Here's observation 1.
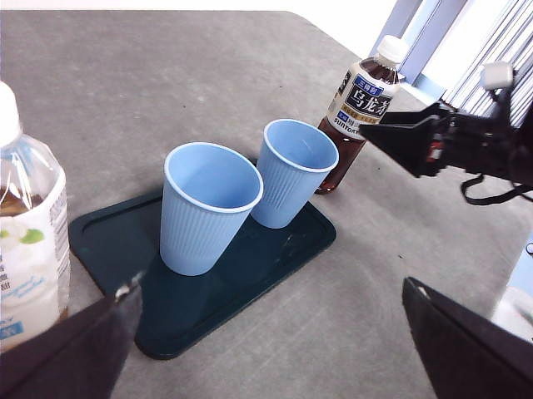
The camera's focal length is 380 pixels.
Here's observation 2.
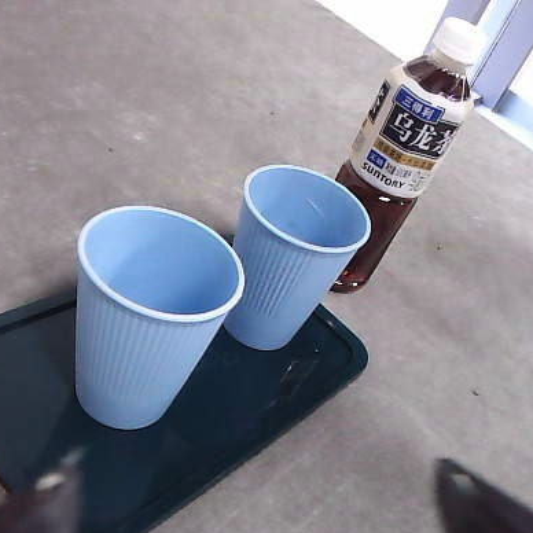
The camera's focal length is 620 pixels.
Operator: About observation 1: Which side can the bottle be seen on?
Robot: Right.
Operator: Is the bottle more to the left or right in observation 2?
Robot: Right.
